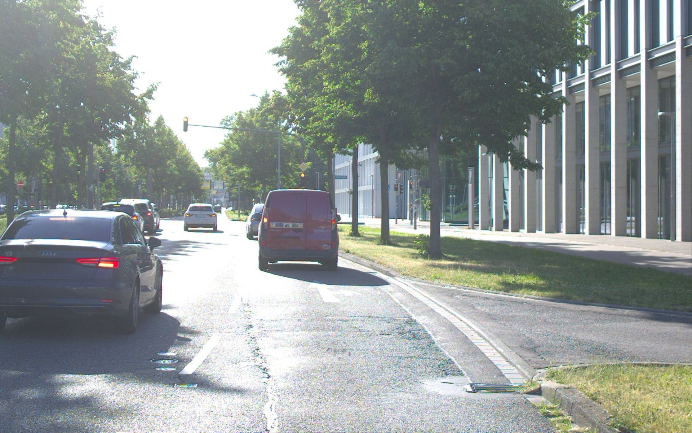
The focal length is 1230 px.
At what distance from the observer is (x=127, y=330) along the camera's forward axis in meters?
13.3

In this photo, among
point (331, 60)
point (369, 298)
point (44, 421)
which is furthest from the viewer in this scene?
point (331, 60)

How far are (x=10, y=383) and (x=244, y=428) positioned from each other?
9.11 ft

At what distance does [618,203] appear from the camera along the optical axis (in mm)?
59131

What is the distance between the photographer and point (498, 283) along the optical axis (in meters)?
22.0

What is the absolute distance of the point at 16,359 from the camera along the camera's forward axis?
38.7 feet

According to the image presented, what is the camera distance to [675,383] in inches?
397

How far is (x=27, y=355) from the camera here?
475 inches

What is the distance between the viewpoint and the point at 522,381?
1104cm

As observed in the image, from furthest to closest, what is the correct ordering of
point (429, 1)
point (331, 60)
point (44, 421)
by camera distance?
point (331, 60), point (429, 1), point (44, 421)

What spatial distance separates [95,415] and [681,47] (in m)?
39.6

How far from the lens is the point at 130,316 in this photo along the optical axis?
1309cm

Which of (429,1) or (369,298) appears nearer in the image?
(369,298)

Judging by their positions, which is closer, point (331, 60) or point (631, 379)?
point (631, 379)

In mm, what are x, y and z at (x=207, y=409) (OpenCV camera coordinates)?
(-1015, 1460, 9190)

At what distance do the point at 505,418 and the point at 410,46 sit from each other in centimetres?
2259

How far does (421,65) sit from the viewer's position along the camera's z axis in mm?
29308

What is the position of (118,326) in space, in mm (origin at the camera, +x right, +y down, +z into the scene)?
(-2421, 1212, 13256)

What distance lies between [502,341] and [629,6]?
39.9 metres

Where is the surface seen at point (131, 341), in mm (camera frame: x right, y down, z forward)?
(-2325, 1408, 13521)

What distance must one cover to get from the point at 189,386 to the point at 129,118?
165ft

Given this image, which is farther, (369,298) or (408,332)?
(369,298)

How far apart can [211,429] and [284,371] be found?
2.93 metres
